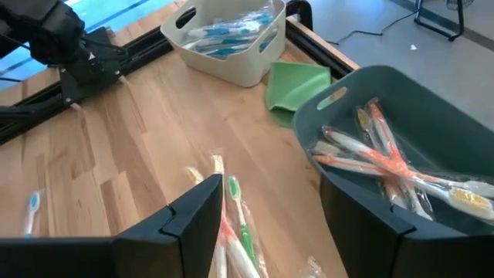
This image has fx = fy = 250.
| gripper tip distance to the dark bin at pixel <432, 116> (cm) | 25.1 |
